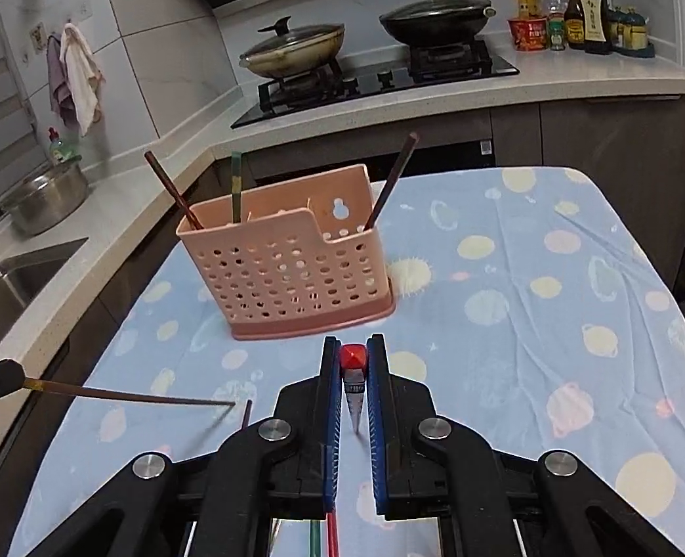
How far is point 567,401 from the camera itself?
0.284m

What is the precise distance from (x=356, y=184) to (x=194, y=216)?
16.7cm

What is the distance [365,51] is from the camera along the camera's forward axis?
126.4 cm

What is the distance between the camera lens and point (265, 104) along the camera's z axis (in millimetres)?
1072

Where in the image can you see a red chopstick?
(353,358)

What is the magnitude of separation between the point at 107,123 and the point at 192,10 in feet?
1.658

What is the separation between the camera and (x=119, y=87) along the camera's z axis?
86.3 centimetres

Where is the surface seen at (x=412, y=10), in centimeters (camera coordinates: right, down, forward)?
(18.5, -71.9, 91.3)

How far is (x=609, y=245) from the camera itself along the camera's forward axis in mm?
404

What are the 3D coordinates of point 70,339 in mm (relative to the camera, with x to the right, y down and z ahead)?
(-415, 101, 517)

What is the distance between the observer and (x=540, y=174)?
1.769 ft

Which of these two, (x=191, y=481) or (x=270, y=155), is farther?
(x=270, y=155)

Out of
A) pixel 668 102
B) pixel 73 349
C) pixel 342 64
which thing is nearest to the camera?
pixel 73 349

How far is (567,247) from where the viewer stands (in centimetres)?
42.2

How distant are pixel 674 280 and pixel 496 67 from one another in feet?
3.021

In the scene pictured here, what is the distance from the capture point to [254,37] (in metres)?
1.269

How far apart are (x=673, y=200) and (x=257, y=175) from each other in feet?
3.776

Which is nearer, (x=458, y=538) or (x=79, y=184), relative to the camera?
(x=458, y=538)
